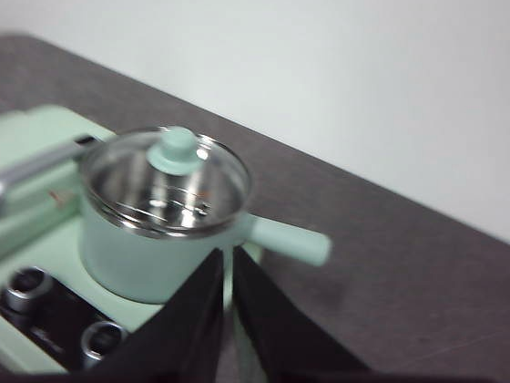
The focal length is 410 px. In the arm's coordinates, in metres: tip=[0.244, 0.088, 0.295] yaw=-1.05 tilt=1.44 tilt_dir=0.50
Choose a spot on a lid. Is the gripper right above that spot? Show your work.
Lid: pixel (165, 182)
Going straight down, the gripper lands: below the image
Error right in the image ≈ -0.037 m
Error up in the image ≈ 0.282 m
Image right, in the arm's axes = (cos(yaw), sin(yaw)) = (cos(-1.05), sin(-1.05)) = (0.498, -0.867)
Image up, in the arm's axes = (-sin(yaw), cos(yaw)) = (0.867, 0.498)
Move = error right × image right + error up × image up = -0.037 × (0.498, -0.867) + 0.282 × (0.867, 0.498) = (0.226, 0.173) m
Target = tip + move = (0.244, 0.088) + (0.226, 0.173) = (0.470, 0.261) m
Length of the move = √(0.226² + 0.173²) = 0.285 m
Lined up (within 0.02 m)? 0.285 ≥ 0.02, so no
